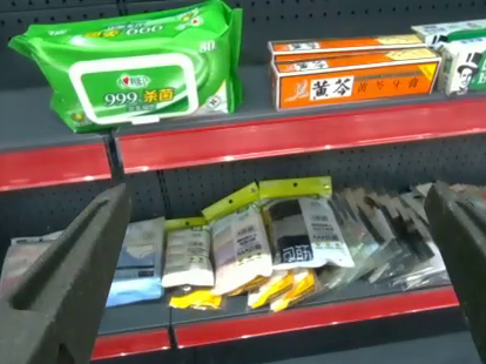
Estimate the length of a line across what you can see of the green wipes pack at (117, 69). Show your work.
Real span ≈ 18.7 cm
Opposite edges: (47, 79), (238, 54)
Apparent span = sqrt((238 - 47)^2 + (79 - 54)^2) = 193 px
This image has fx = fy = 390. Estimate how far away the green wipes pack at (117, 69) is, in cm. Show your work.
Distance = focal length * real span / apparent span = 390 * 18.7 / 193 = 37.8 cm
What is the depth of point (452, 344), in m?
1.02
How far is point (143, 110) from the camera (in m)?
0.40
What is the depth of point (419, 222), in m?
0.81
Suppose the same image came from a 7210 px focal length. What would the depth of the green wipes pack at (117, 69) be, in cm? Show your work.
Distance = focal length * real span / apparent span = 7210 * 18.7 / 193 = 698.6 cm
